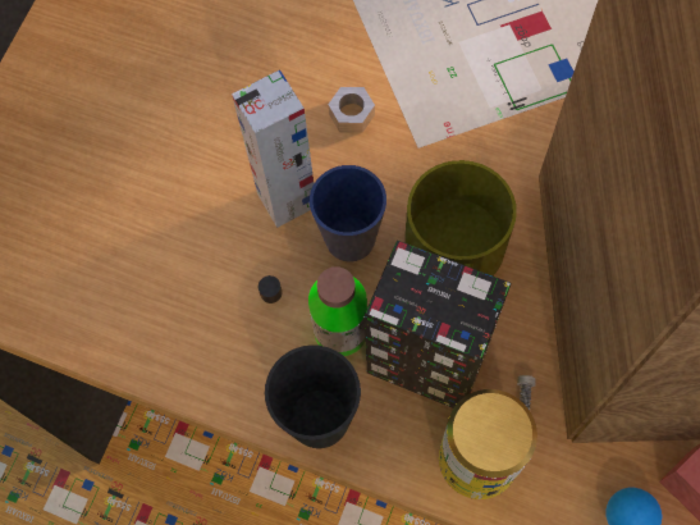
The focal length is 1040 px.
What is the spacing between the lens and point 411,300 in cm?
76.4

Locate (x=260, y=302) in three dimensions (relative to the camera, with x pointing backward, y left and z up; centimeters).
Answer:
(-94.7, 8.2, -3.7)

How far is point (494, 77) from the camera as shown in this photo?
1.022 m

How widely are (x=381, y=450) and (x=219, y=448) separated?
3.116ft

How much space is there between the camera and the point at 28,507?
1.770 m

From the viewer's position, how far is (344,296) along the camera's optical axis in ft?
2.680

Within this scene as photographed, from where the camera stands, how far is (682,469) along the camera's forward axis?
83.5cm

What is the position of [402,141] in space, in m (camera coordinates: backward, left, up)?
(-1.001, -0.050, 0.116)

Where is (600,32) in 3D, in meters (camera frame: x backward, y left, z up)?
(-0.717, -0.169, 0.156)

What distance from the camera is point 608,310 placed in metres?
0.730

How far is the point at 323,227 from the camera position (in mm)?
876

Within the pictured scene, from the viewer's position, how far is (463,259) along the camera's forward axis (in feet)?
2.861

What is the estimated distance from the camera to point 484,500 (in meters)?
0.882
